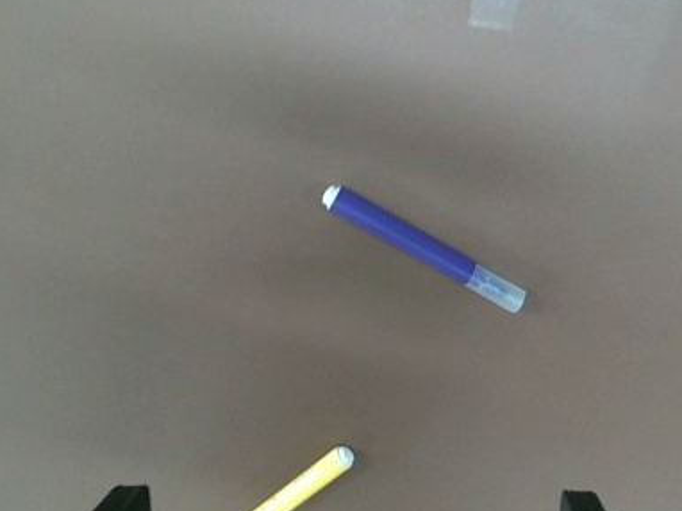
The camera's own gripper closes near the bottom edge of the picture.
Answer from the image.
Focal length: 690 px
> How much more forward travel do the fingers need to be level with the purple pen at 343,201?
Roughly 24.2 cm.
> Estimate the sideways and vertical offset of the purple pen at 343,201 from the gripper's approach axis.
Shift 2.4 cm to the left and 6.6 cm up.
